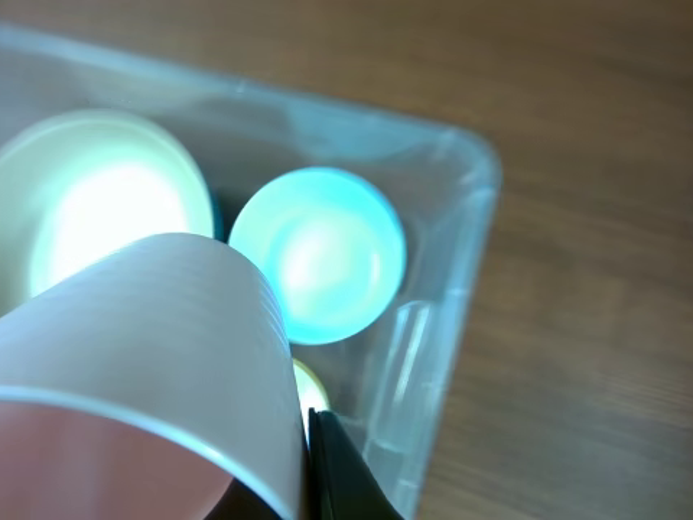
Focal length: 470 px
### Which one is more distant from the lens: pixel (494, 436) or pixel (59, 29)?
pixel (59, 29)

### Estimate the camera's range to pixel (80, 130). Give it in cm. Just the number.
33.2

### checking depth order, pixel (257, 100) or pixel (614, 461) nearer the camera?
pixel (257, 100)

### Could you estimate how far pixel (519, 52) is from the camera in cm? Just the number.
41.4

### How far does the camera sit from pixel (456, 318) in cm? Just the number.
25.0

